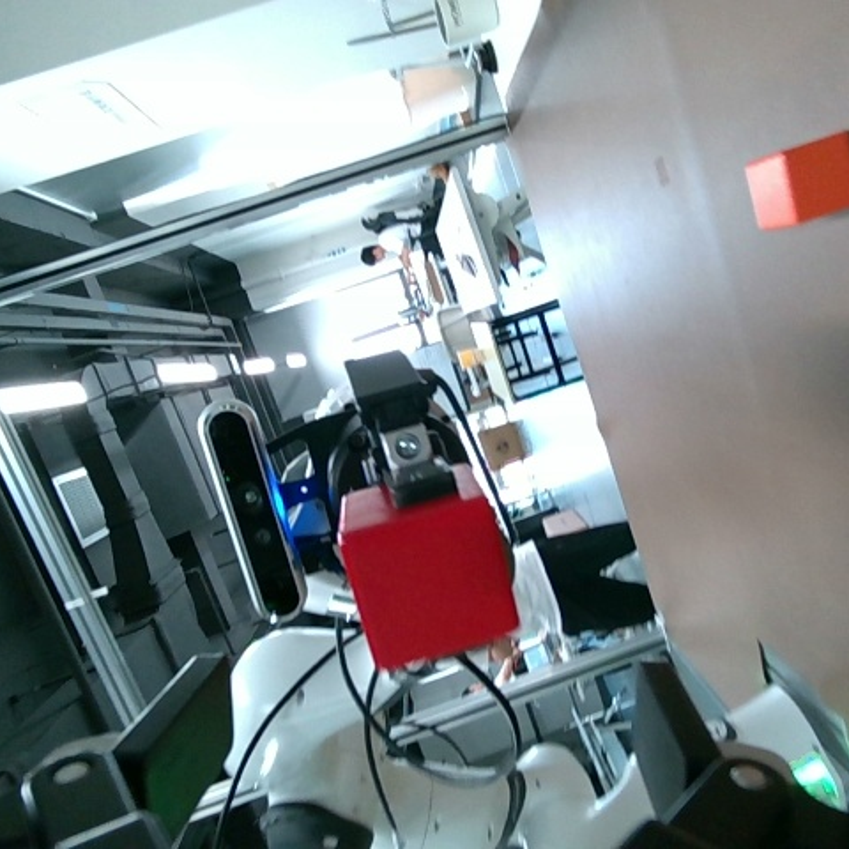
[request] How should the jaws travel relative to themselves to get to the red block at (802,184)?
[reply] 22.7 centimetres right, 18.8 centimetres up, 31.6 centimetres forward
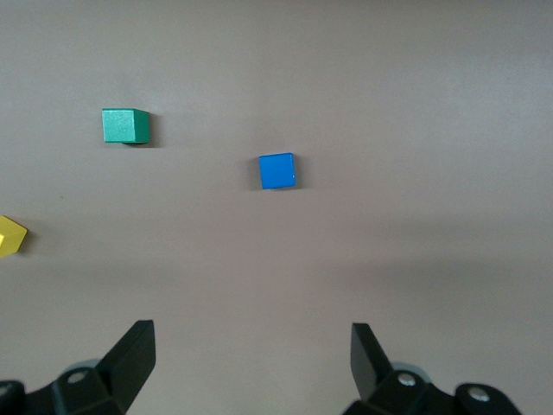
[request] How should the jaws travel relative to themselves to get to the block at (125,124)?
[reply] 21.4 centimetres left, 14.5 centimetres up, 35.3 centimetres forward
